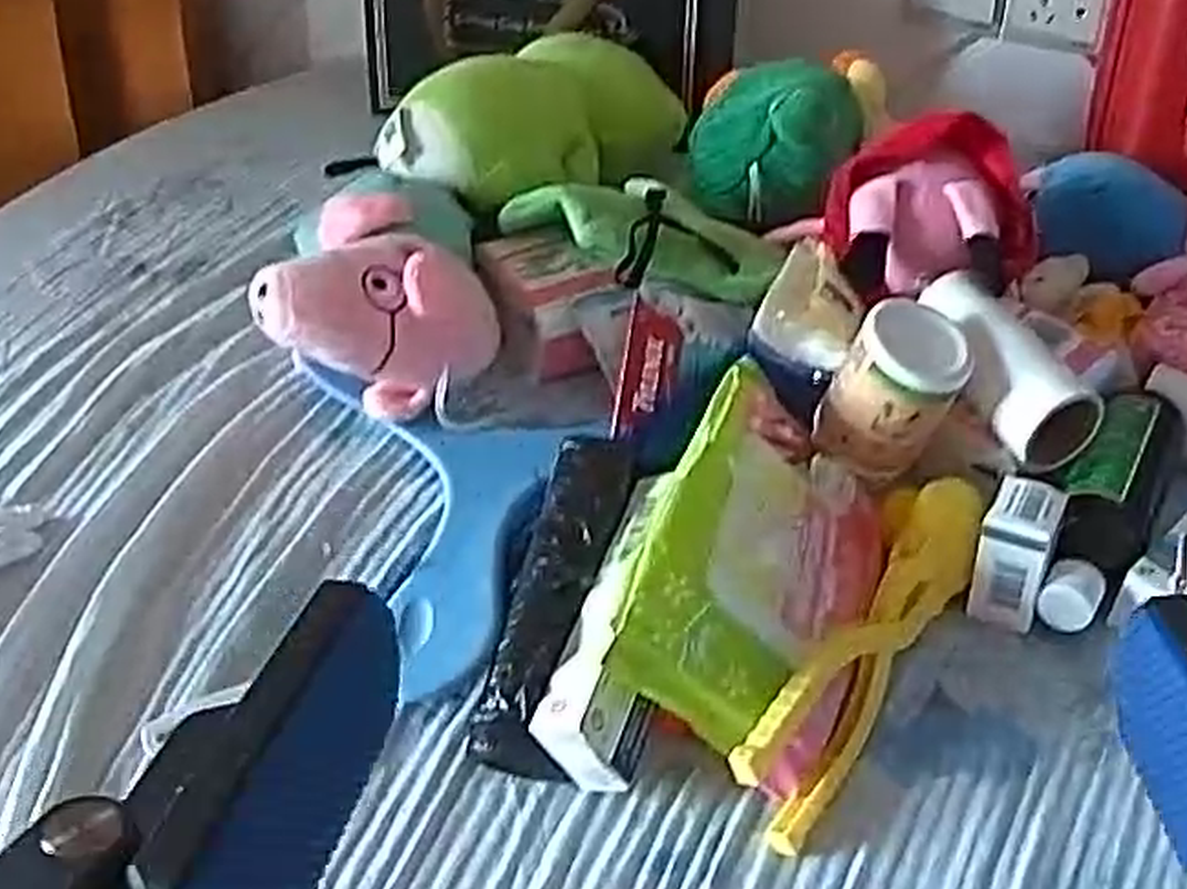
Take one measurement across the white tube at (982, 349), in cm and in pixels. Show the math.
True span ≈ 10.5 cm
Opposite edges: (925, 288), (1077, 451)
Span in the image = √((1077 − 925)² + (451 − 288)²) = 223 px
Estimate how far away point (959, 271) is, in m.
0.540
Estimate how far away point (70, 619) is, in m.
0.421
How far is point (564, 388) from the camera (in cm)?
58.1
